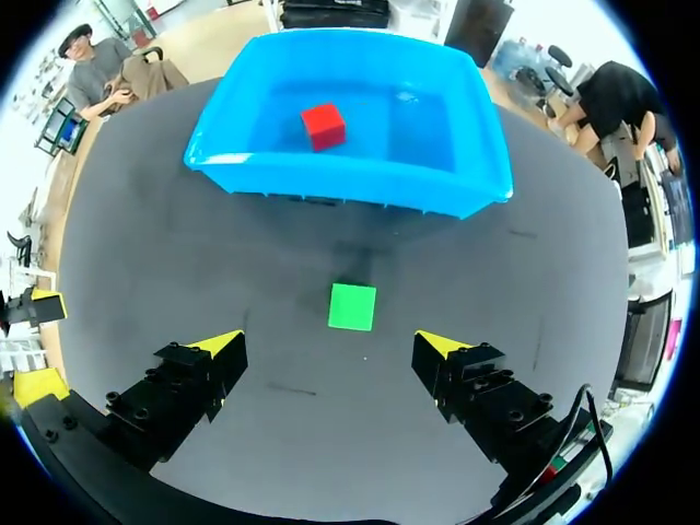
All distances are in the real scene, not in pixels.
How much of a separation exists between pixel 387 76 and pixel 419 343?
9.84 inches

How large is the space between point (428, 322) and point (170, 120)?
40.1cm

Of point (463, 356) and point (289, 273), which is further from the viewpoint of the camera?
point (289, 273)

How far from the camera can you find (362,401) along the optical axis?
0.546 feet

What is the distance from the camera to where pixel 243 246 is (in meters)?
0.190

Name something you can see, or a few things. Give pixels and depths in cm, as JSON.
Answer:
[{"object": "red cube", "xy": [323, 126], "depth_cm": 16.7}, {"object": "blue plastic box", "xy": [350, 186], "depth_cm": 15.6}, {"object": "green cube", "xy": [352, 304], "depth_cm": 15.1}]

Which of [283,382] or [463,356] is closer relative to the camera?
[463,356]

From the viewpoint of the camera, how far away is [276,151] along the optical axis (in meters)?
0.198

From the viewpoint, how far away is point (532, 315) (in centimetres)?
17.0

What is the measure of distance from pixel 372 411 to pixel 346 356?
0.195ft

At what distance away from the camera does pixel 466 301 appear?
17.6 cm

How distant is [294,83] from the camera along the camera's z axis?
0.671 feet

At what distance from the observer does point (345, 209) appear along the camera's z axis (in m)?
0.190

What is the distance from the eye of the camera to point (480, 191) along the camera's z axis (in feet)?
0.393

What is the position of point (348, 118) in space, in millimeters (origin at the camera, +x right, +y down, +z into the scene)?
(11, -134, 200)

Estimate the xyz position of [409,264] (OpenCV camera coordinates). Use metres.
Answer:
(0.058, 0.008, 0.182)

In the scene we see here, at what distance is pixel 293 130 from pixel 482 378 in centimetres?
23.5
